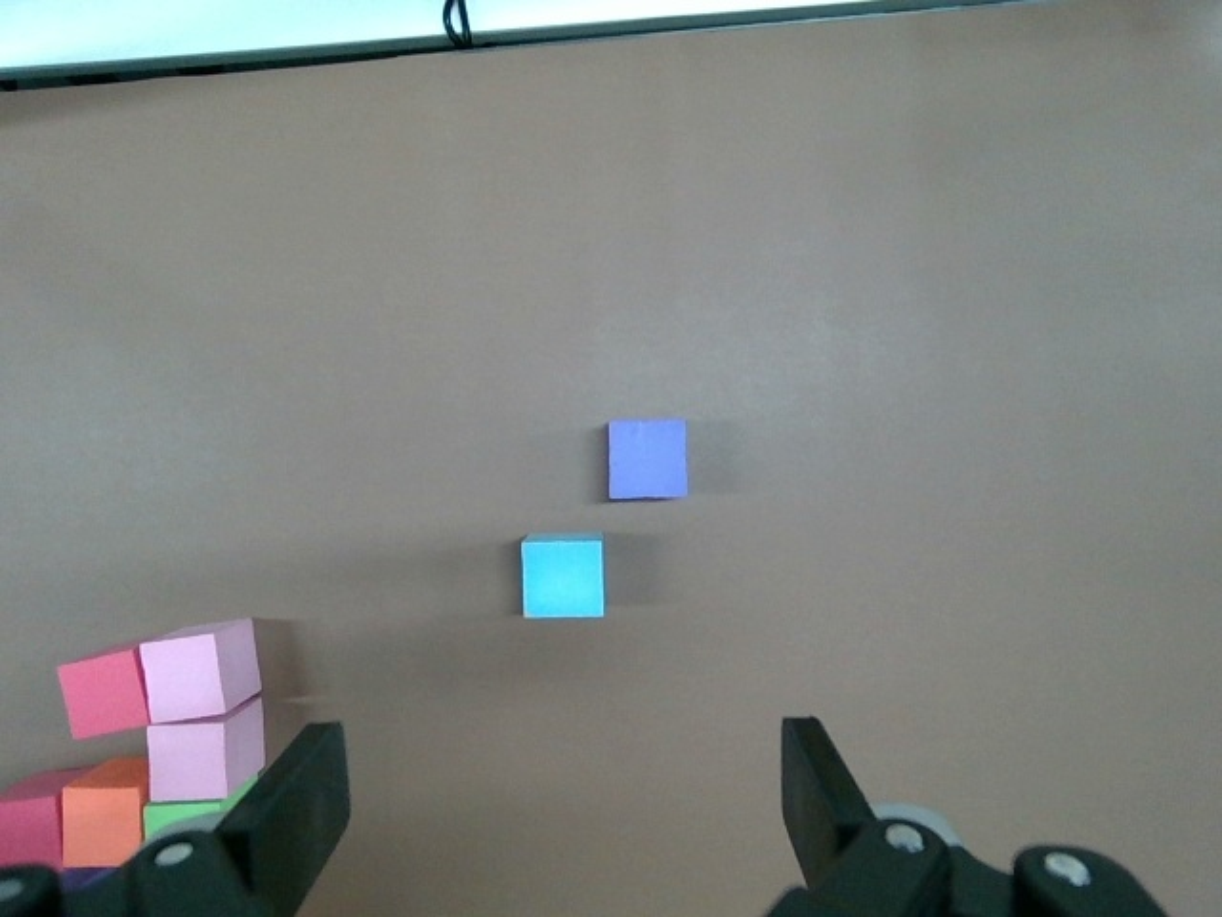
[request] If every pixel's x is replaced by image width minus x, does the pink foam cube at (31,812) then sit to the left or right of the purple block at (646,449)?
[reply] right
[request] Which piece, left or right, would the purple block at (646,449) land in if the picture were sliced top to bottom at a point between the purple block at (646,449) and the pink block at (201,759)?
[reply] right
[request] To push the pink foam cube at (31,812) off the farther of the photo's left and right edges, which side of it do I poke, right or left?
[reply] left
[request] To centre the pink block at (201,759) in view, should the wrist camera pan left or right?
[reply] left
